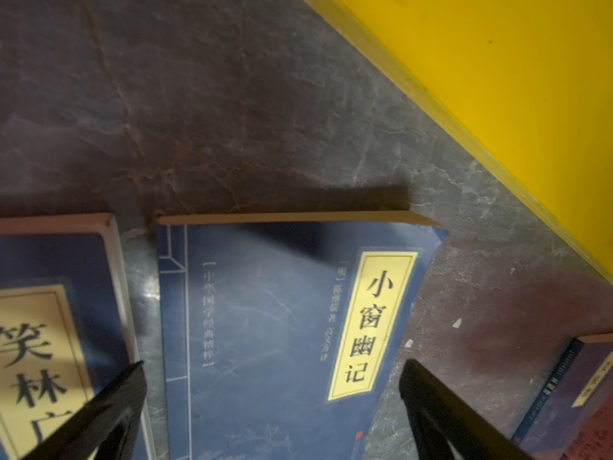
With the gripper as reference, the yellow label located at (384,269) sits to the right.
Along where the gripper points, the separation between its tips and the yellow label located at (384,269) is 44 mm.
